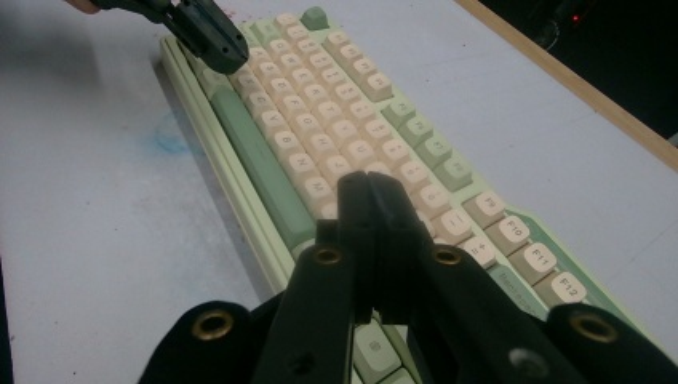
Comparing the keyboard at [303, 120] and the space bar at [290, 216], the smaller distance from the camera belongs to the space bar.
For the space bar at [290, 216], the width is 1.7 cm.
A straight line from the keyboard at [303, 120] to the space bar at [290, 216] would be 7.1 cm long.
